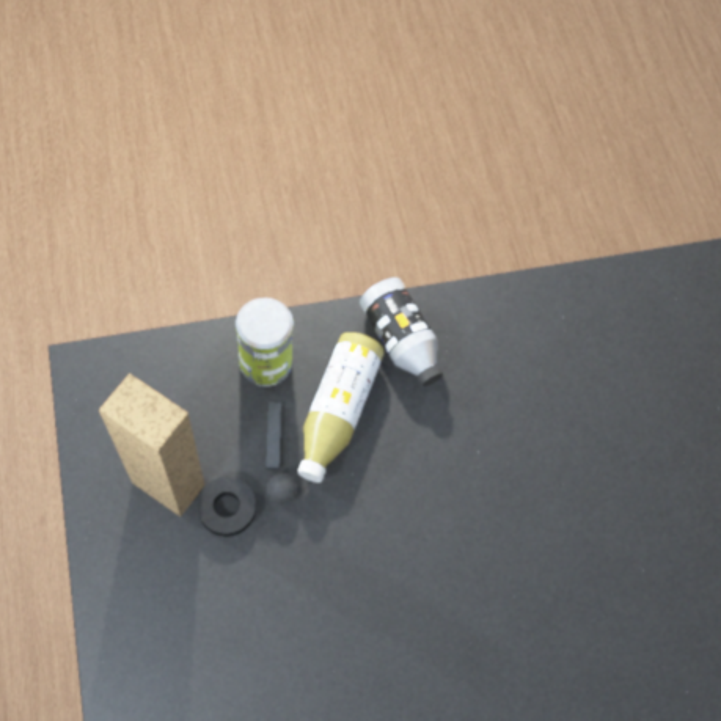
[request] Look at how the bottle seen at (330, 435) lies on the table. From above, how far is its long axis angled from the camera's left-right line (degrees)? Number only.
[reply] 70
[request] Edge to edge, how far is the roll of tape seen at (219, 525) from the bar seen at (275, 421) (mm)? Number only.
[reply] 33
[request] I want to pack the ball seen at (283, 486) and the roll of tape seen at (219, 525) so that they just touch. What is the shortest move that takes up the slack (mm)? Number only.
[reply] 16
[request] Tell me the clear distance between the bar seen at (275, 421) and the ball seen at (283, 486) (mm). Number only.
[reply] 13
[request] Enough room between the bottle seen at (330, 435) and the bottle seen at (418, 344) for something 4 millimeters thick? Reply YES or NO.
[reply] YES
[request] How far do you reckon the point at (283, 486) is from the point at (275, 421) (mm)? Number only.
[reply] 95
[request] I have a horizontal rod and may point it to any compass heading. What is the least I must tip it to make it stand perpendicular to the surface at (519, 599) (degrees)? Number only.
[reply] 90
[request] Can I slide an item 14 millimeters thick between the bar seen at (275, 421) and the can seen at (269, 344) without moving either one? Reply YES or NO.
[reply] YES
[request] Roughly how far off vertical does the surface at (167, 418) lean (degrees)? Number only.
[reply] 90
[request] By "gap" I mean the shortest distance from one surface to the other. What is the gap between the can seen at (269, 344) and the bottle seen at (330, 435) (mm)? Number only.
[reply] 46
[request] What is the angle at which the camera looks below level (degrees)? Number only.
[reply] 66
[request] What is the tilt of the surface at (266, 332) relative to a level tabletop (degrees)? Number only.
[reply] 0
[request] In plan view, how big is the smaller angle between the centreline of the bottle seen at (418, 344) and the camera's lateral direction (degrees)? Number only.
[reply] 62
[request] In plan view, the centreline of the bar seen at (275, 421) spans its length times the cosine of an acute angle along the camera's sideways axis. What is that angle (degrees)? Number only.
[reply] 90
